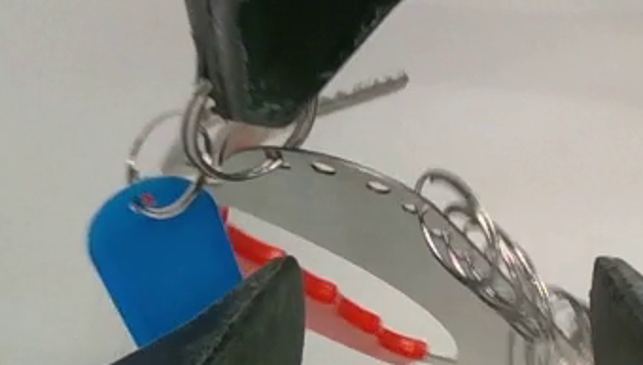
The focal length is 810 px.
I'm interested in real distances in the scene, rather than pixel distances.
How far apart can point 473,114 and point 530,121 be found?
0.038 meters

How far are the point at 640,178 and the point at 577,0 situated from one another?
15.4 centimetres

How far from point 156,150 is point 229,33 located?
1.590ft

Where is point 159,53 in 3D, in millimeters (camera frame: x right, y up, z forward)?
(-118, 97, 638)

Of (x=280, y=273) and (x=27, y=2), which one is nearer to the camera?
(x=280, y=273)

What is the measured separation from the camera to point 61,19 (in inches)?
27.41

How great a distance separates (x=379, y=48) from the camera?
0.575 meters

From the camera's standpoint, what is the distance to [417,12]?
0.583 meters

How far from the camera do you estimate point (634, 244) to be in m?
0.432

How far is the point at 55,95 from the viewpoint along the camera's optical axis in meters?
0.645

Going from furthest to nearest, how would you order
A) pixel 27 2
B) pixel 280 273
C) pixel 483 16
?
pixel 27 2 → pixel 483 16 → pixel 280 273

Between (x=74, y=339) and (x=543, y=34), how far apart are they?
353 mm

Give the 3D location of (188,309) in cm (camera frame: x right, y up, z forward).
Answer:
(-2.2, -2.2, 14.7)

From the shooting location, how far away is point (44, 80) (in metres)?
0.659

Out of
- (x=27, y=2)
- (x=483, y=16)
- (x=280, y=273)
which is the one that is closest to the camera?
(x=280, y=273)

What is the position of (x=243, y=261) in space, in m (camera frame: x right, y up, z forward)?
(-0.015, -0.016, 0.165)

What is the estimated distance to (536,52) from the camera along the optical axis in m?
0.529

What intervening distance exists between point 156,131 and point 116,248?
460 mm

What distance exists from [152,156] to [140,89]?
0.214 ft

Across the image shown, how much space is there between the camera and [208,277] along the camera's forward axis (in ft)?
0.480

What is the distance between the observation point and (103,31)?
0.673 m
